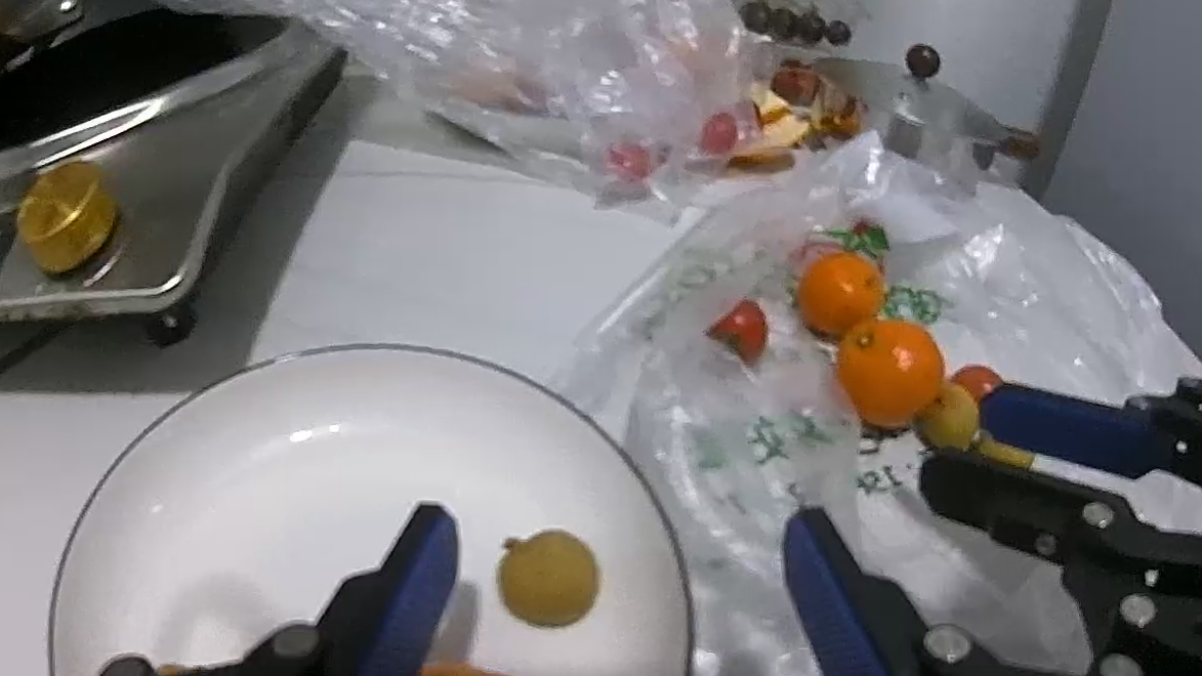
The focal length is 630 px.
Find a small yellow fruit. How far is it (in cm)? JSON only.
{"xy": [548, 578], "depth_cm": 15.0}
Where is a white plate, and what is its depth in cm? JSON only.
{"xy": [231, 437], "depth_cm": 17.5}
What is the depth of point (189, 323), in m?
0.236
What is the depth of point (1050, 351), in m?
0.283
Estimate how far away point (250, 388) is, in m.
0.181
